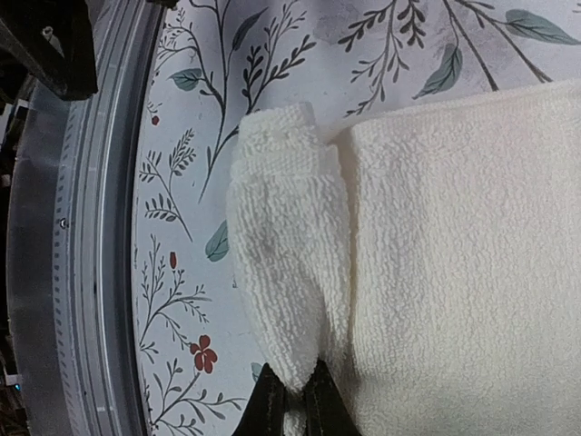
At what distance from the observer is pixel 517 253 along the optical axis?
0.229 feet

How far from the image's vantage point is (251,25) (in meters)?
0.141

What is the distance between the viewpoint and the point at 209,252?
135 millimetres

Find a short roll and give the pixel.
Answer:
(282, 263)

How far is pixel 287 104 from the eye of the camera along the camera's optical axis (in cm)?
12.2

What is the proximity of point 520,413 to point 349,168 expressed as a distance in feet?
0.308

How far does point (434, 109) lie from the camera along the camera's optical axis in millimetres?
89

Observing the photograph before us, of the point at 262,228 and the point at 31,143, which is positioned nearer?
the point at 262,228

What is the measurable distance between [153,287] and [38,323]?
0.291 meters

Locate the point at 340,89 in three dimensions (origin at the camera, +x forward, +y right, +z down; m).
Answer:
(0.111, 0.019, -0.048)

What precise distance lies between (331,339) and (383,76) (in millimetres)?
92

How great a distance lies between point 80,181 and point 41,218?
0.143 metres

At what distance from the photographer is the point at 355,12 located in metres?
0.111

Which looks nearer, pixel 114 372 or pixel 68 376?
pixel 114 372

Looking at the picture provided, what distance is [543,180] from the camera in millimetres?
68

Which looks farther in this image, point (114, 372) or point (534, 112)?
point (114, 372)

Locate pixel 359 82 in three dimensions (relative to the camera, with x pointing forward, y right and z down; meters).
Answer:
(0.107, 0.025, -0.050)

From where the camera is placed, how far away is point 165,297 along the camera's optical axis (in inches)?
5.84
